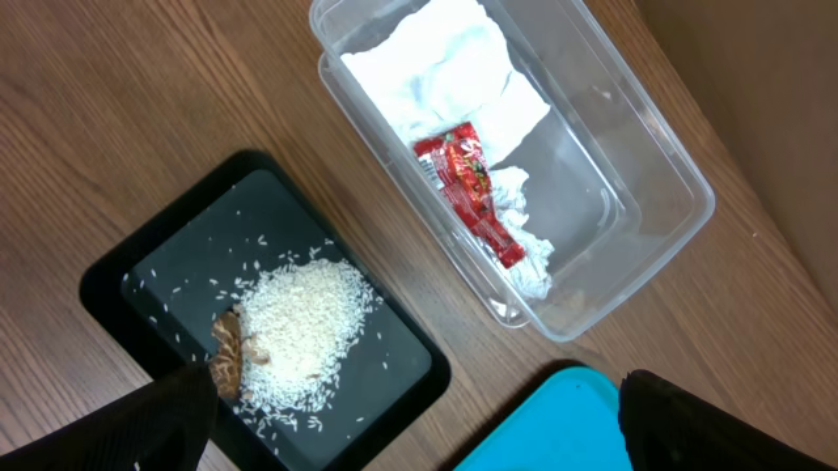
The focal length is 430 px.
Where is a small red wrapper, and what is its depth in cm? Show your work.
Pixel: (452, 158)
Edges: (442, 135), (495, 253)
Size in pixels = √((495 − 442)² + (253 − 135)²) = 129 px
True size ≈ 11.5 cm
Distance from the camera = focal length × true size ÷ size in pixels = 430 × 11.5 ÷ 129 = 38.3 cm
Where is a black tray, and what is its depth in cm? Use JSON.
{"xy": [197, 244], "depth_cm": 37.4}
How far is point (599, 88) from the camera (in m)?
0.375
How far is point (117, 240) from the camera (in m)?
0.365
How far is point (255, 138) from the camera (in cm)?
38.7
